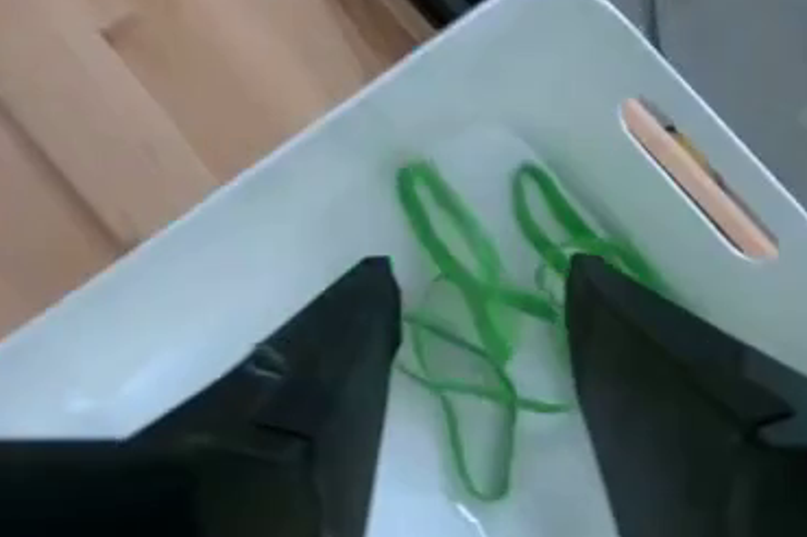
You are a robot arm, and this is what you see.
Question: 6 cm forward along the gripper axis — would that still leave it short of the white basket near (725,297)?
Answer: Yep

Question: Please state the horizontal and vertical adjustment that aligns the gripper's axis with the white basket near (725,297).
Answer: Right: 7.8 cm, down: 5.3 cm

